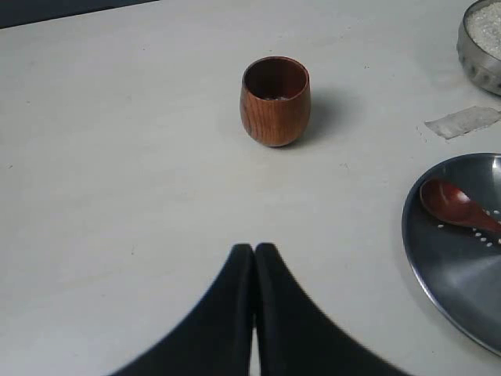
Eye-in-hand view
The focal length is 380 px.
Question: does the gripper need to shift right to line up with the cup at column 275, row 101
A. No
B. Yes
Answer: B

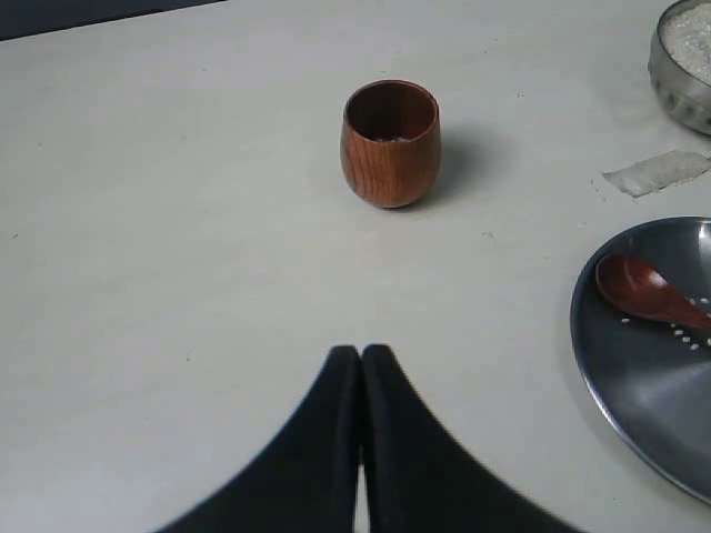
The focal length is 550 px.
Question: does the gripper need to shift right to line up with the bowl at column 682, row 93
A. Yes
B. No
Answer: A

